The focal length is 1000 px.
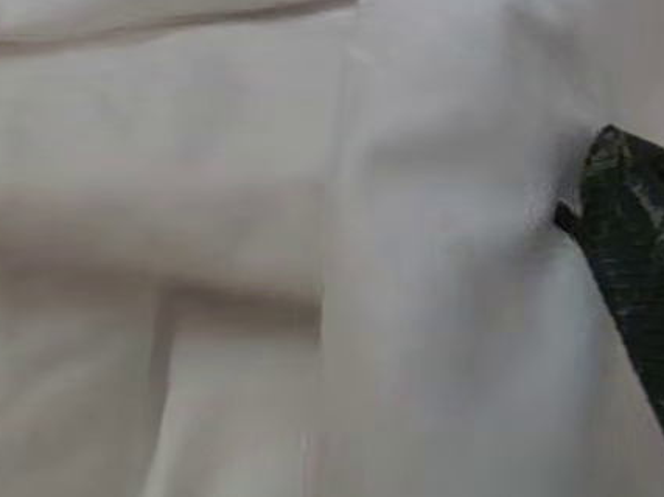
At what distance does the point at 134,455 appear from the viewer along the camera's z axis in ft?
0.632

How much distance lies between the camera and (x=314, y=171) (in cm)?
17.8

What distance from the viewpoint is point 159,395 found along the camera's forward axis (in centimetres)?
19.5

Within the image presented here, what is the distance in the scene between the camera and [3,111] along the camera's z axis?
16.6cm

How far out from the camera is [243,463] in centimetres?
19.4

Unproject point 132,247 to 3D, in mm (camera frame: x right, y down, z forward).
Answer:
(-37, 0, 182)

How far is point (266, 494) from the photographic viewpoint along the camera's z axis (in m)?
0.192

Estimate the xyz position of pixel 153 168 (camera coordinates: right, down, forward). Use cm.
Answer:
(-3.1, -1.4, 17.3)

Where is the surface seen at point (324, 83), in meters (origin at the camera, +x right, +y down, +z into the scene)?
(-0.002, -0.029, 0.178)

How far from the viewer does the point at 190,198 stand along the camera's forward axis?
176 millimetres

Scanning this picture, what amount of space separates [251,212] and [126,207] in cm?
2.2

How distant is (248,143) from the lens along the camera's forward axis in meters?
0.175

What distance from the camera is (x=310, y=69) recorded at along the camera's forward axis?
17.7cm
